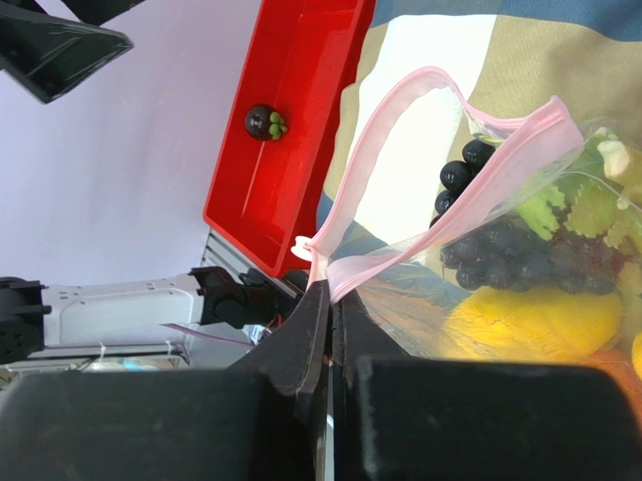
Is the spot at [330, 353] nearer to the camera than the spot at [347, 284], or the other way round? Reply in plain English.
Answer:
When the spot at [347, 284] and the spot at [330, 353] are compared by distance to the camera, the closer is the spot at [330, 353].
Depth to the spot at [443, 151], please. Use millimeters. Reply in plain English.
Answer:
Measured from the camera, the spot at [443, 151] is 327 mm away.
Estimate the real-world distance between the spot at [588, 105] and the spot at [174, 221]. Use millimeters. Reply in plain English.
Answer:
The vector from the spot at [588, 105] to the spot at [174, 221] has a length of 799 mm.
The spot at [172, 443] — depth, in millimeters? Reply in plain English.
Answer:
Looking through the camera, the spot at [172, 443] is about 31 mm away.
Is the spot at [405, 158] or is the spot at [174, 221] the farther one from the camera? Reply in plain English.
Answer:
Of the spot at [405, 158] and the spot at [174, 221], the one sitting further away is the spot at [174, 221].
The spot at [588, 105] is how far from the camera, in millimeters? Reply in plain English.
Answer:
The picture puts the spot at [588, 105] at a depth of 267 mm.
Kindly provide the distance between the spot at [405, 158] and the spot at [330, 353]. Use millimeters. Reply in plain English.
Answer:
A straight line from the spot at [405, 158] to the spot at [330, 353] would be 293 mm long.
